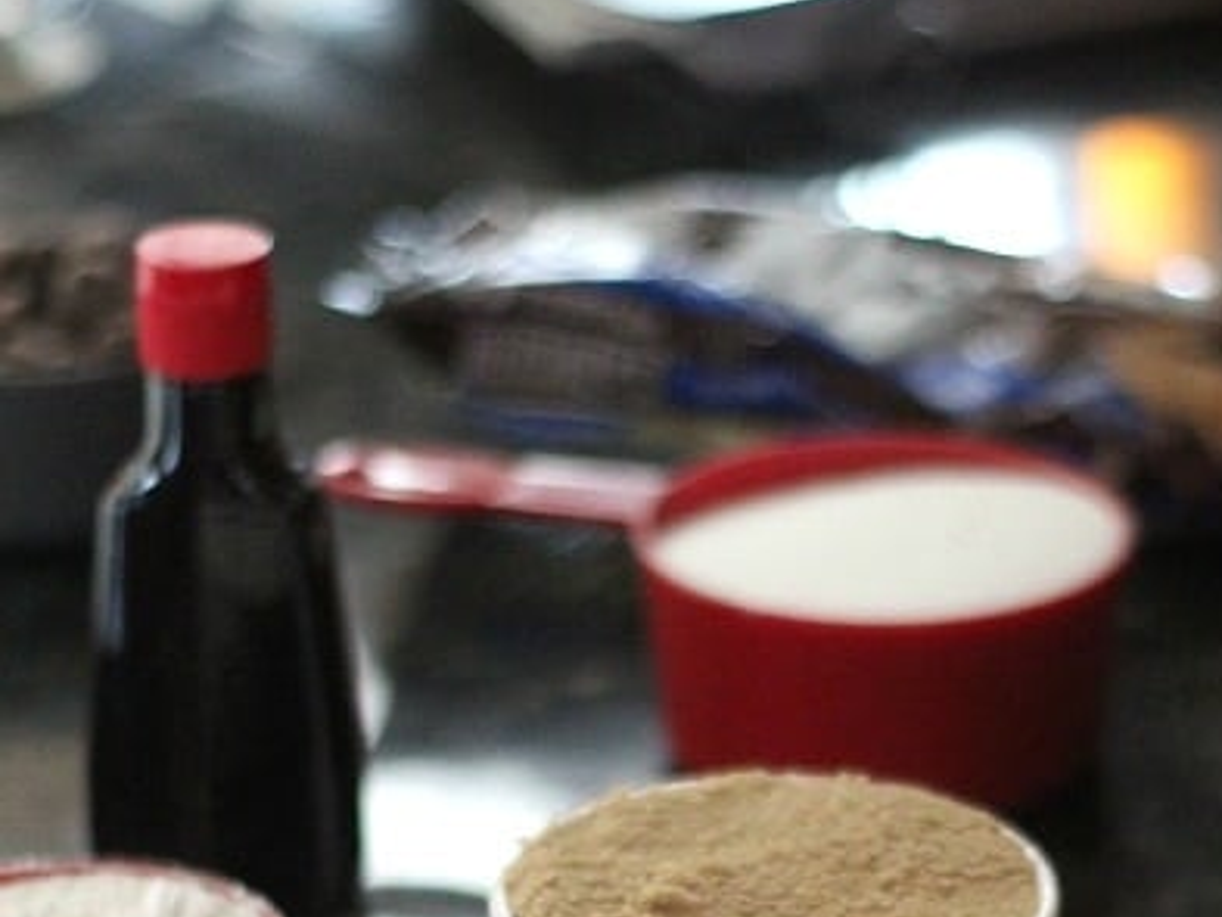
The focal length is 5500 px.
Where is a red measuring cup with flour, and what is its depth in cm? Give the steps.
Location: (837, 595)
Edges: (315, 464), (1105, 657)
Size in the image = √((1105 - 315)² + (657 - 464)²) = 813 px
Physical size ≈ 15.6 cm
Distance = focal length · physical size / size in the image = 5500 · 15.6 / 813 = 105.5 cm
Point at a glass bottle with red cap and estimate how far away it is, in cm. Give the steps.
Location: (219, 601)
Edges: (188, 222), (244, 881)
Size in the image = √((244 - 188)² + (881 - 222)²) = 661 px
Physical size ≈ 11.8 cm
Distance = focal length · physical size / size in the image = 5500 · 11.8 / 661 = 98.2 cm
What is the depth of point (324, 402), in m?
1.269
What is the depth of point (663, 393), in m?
1.185
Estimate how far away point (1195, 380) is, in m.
1.160
